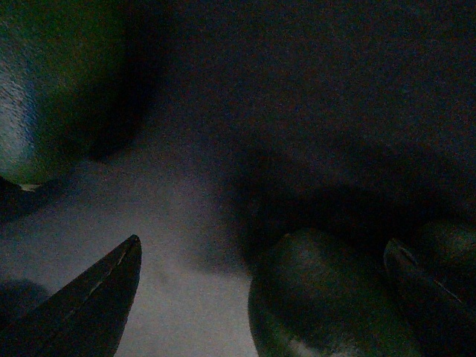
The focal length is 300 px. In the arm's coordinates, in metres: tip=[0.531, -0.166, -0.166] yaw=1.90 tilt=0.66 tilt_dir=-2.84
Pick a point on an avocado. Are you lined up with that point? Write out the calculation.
Avocado: at (328, 297)
Going straight down, the gripper lands at: (252, 241)
Offset right in the picture ≈ 0.020 m
Offset up in the picture ≈ -0.014 m
Picture right, in the arm's axes = (cos(yaw), sin(yaw)) = (cos(1.90), sin(1.90)) = (-0.323, 0.946)
Picture up, in the arm's axes = (-sin(yaw), cos(yaw)) = (-0.946, -0.323)
Move = offset right * picture right + offset up * picture up = 0.020 * (-0.323, 0.946) + (-0.014) * (-0.946, -0.323) = (0.007, 0.023) m
Goal = tip + move = (0.531, -0.166) + (0.007, 0.023) = (0.538, -0.143) m
Length of the move = sqrt(0.007^2 + 0.023^2) = 0.024 m
Lined up (within 0.02 m)? 0.024 >= 0.02, so no
